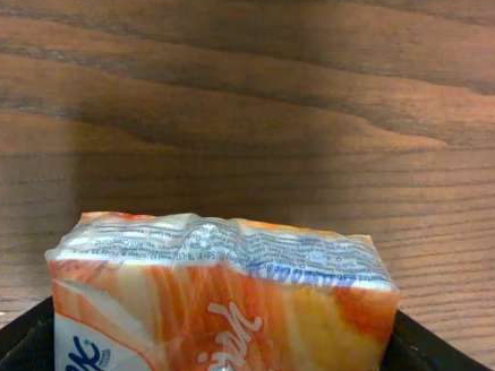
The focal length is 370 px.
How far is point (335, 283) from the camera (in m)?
0.068
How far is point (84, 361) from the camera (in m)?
0.069
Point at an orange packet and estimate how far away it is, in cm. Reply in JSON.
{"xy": [207, 298], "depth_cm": 6.7}
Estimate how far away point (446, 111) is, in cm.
13.5
